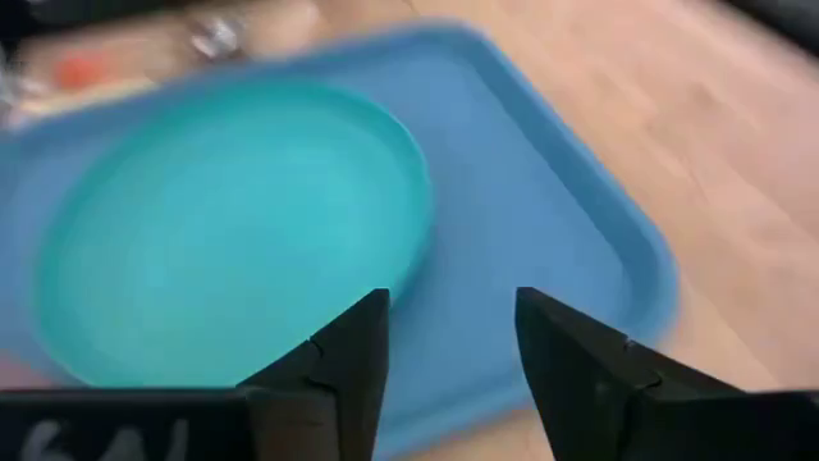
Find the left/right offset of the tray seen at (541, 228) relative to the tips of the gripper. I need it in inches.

3.1 in to the right

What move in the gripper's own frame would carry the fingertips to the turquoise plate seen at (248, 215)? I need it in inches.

5.0 in to the left, 1.4 in down, 7.3 in forward

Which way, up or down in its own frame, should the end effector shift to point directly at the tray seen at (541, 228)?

down

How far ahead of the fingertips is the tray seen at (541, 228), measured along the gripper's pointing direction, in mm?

about 171 mm

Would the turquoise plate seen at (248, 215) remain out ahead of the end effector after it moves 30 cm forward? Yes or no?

no

